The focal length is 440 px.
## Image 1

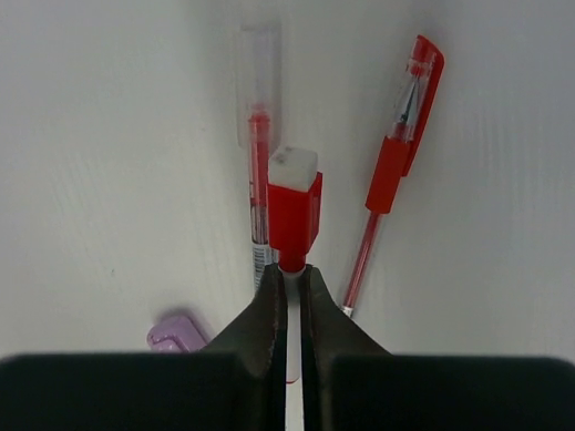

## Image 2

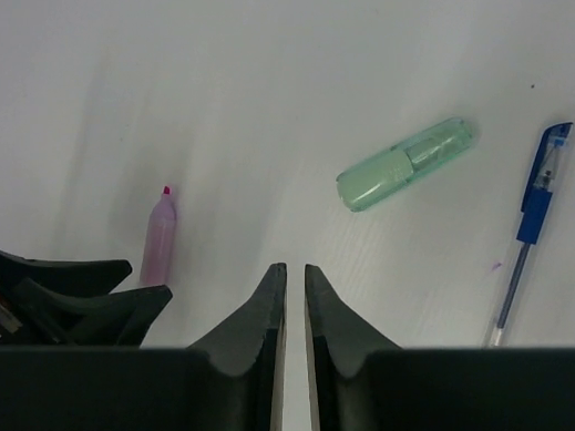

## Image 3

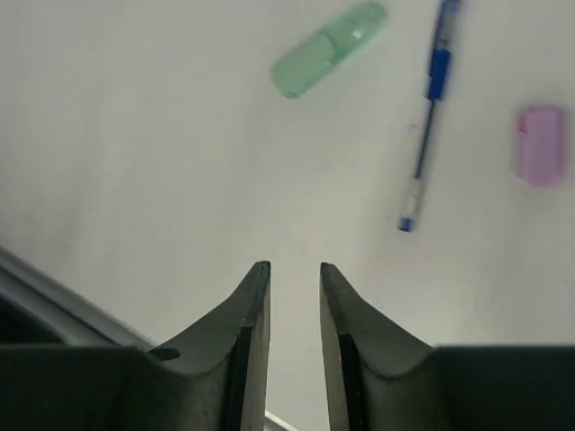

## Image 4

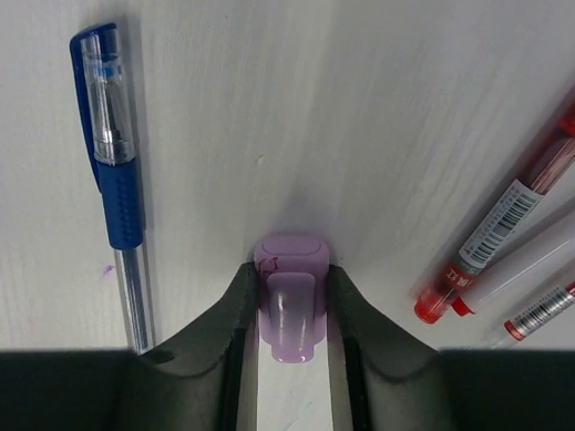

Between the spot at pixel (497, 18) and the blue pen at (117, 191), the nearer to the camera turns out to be the spot at pixel (497, 18).
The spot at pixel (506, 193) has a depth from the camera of 13 cm.
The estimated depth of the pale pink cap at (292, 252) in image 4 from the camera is 13 cm.
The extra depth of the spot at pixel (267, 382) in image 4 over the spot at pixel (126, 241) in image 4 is 5 cm.
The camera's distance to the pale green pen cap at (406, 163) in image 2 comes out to 26 cm.
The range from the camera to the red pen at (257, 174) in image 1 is 18 cm.
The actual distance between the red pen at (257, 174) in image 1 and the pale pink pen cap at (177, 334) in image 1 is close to 8 cm.
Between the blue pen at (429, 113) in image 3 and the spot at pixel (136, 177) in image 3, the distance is 24 cm.
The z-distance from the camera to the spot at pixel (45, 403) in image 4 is 3 cm.
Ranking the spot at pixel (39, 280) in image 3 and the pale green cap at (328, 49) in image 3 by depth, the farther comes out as the spot at pixel (39, 280) in image 3.
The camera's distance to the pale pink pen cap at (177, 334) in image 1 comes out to 20 cm.
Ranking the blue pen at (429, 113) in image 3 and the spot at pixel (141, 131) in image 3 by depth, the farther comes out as the spot at pixel (141, 131) in image 3.
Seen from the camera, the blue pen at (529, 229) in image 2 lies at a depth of 23 cm.
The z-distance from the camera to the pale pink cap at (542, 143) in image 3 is 23 cm.
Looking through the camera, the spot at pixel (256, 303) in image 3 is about 11 cm away.
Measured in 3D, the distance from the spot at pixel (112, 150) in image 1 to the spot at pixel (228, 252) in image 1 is 7 cm.
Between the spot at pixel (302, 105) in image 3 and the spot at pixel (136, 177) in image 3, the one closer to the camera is the spot at pixel (302, 105) in image 3.
